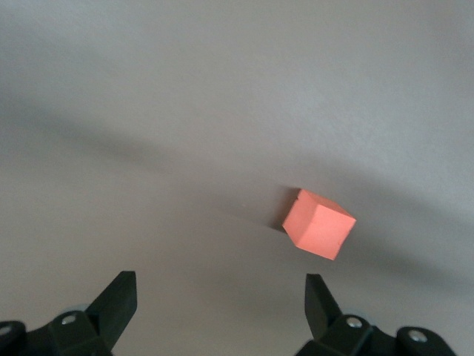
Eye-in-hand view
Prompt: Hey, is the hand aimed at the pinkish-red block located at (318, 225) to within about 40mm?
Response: No.

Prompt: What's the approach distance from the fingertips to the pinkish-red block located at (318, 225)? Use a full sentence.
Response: Depth-wise, along the approach, the pinkish-red block located at (318, 225) lies in front of the fingers by 18.7cm.

